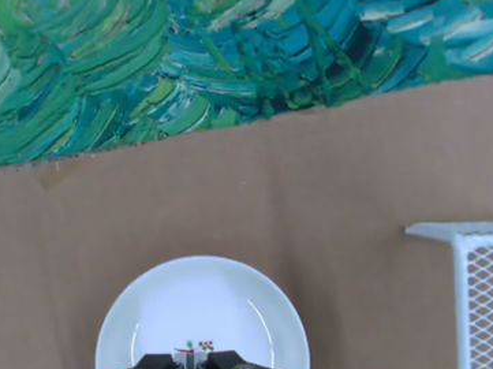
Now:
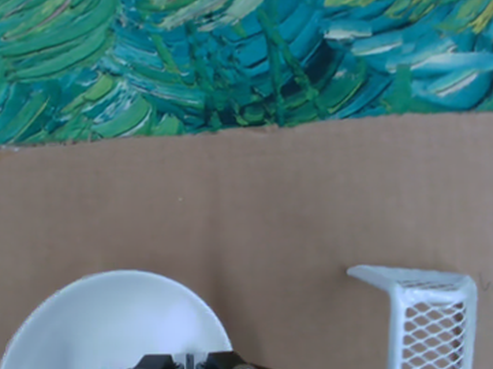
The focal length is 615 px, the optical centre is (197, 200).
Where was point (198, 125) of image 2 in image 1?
[253, 113]
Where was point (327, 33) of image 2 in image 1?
[362, 16]
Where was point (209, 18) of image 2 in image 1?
[252, 16]
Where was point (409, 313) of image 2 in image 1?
[470, 257]
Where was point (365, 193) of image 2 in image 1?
[413, 158]
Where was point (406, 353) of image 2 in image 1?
[471, 292]
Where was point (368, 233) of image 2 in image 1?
[420, 194]
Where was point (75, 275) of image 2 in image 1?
[158, 261]
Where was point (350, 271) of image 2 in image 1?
[408, 230]
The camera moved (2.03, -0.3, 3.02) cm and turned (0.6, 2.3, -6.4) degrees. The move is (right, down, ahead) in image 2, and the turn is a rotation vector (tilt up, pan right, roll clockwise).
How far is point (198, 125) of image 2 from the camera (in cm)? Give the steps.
In image 1: (253, 113)
Lens distortion: small
Without the rotation = (253, 113) rotated by (-0.6, -2.3, 6.4) degrees = (237, 125)
Disparity in x = 237 − 198 = 39 px
Pixels from centre = 237 − 197 = 40 px
Depth = (focal length × move right − pixels from centre × move ahead) ÷ disparity = (615 × 2.03 − 40 × 3.02) ÷ 39 = (1248.45 − 120.8) ÷ 39 = 1127.65 ÷ 39 = 28.9 cm
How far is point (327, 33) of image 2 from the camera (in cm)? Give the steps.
In image 1: (362, 16)
Lens distortion: small
Without the rotation = (362, 16) rotated by (-0.6, -2.3, 6.4) degrees = (354, 43)
Disparity in x = 354 − 327 = 27 px
Pixels from centre = 354 − 197 = 157 px
Depth = (focal length × move right − pixels from centre × move ahead) ÷ disparity = (615 × 2.03 − 157 × 3.02) ÷ 27 = (1248.45 − 474.14) ÷ 27 = 774.31 ÷ 27 = 28.7 cm
